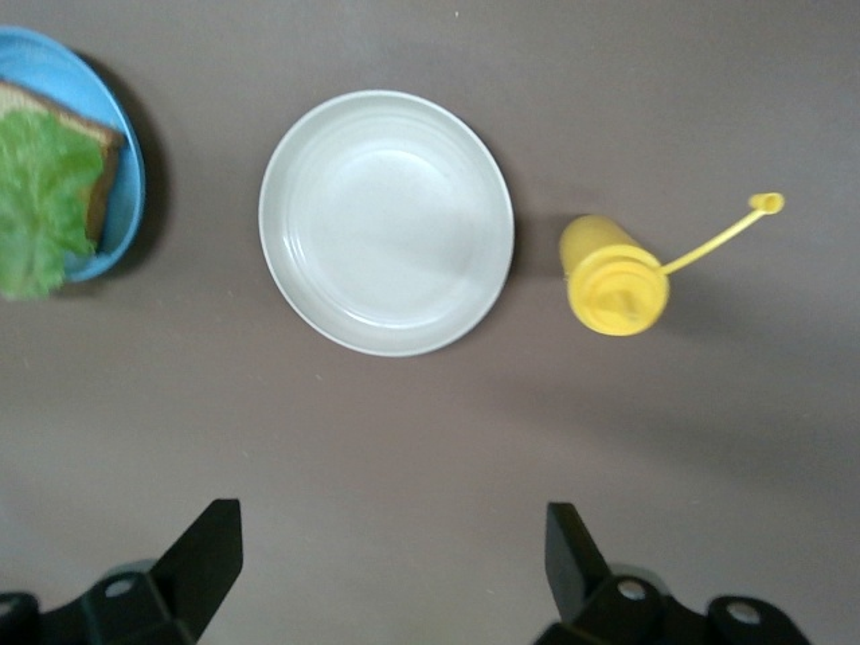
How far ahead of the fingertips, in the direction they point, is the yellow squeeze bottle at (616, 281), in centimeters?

Roughly 9 centimeters ahead of the tips.

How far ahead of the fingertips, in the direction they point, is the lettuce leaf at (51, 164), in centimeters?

Roughly 27 centimeters ahead of the tips.

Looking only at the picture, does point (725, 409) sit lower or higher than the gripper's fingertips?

In the picture, point (725, 409) appears higher than the gripper's fingertips.

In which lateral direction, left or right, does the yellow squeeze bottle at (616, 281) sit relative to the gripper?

right

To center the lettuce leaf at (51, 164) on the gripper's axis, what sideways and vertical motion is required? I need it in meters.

The sideways and vertical offset from the gripper's axis to the lettuce leaf at (51, 164) is 0.29 meters to the left and 0.16 meters up.

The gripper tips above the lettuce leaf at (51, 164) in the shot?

No.

